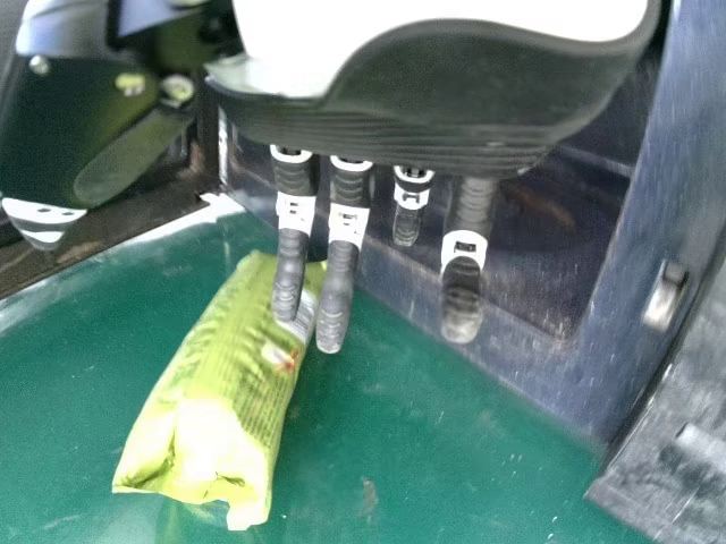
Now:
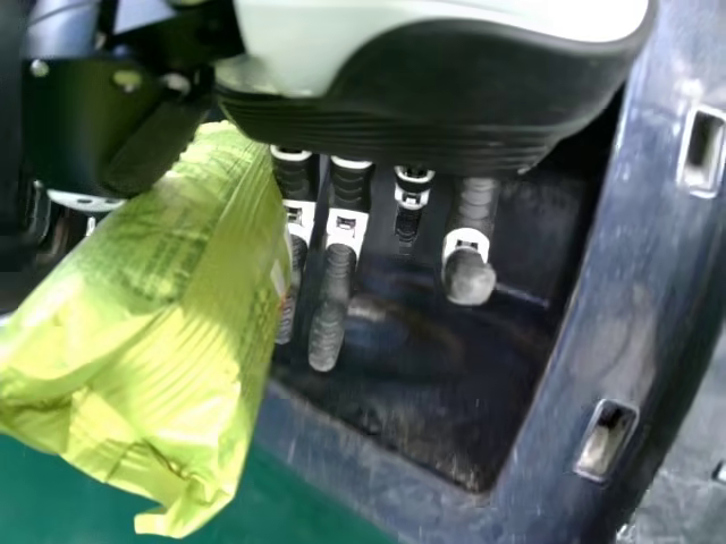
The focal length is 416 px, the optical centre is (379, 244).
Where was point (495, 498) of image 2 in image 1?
[577, 343]
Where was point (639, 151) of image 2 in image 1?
[689, 38]
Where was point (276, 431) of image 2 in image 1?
[398, 292]
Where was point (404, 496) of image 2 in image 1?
[503, 342]
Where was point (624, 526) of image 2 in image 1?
[670, 365]
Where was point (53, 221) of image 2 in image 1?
[185, 139]
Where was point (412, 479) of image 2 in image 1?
[509, 327]
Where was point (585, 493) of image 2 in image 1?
[652, 341]
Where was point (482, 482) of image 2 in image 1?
[568, 330]
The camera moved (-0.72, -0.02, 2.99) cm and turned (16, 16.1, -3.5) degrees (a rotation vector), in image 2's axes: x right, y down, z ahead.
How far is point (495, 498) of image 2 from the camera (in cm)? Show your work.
In image 1: (577, 343)
Lens distortion: too large to triangulate
Depth by eye ≈ 12.6 cm
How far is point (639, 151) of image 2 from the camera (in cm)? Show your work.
In image 1: (689, 38)
Lens distortion: too large to triangulate
Depth by eye ≈ 10.4 cm
